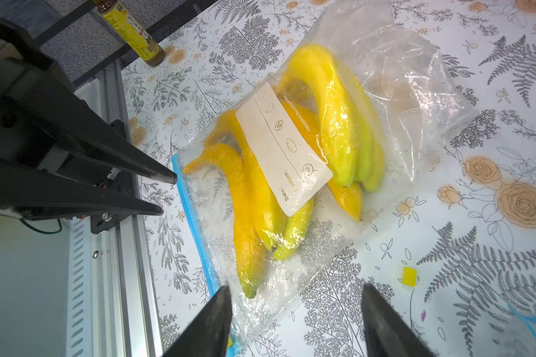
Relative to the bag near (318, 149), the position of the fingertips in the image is lower.
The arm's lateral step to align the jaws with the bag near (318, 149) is 2.0 centimeters right.
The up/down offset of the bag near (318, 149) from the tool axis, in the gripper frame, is 2.7 centimeters up.
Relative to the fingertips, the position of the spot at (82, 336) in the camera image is lower.
